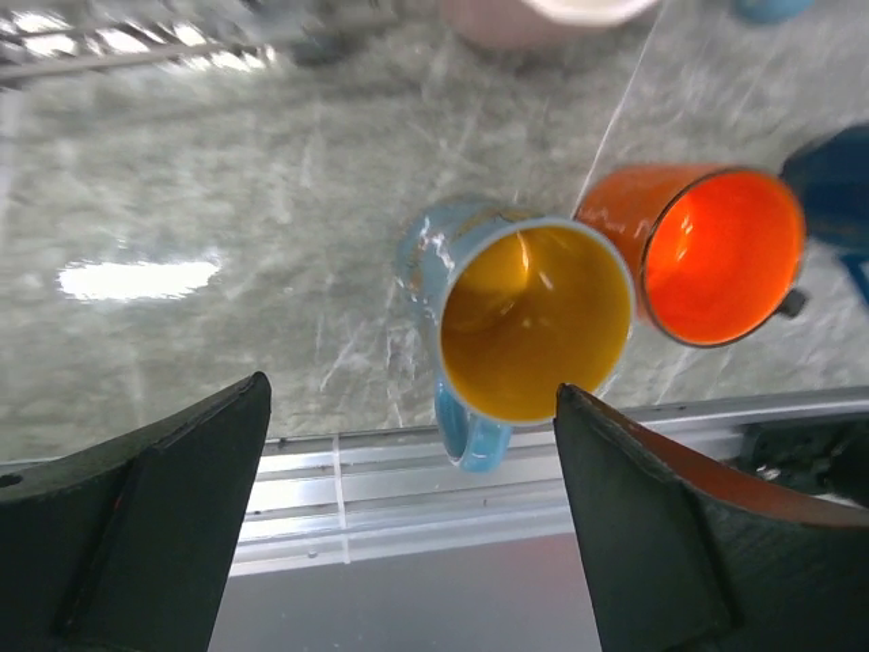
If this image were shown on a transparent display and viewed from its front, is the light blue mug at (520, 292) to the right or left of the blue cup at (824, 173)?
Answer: left
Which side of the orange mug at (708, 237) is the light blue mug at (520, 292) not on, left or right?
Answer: right
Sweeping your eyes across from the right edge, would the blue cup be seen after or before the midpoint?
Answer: before
